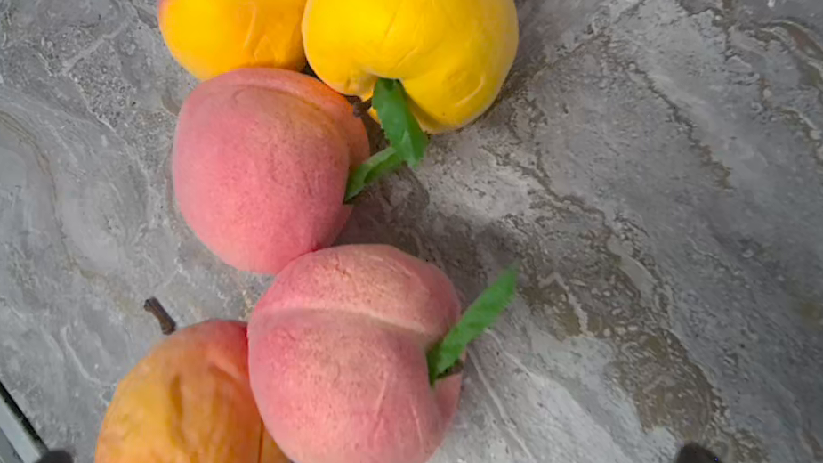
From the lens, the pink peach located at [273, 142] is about 21.0 centimetres away.
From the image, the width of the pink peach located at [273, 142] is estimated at 6.7 centimetres.
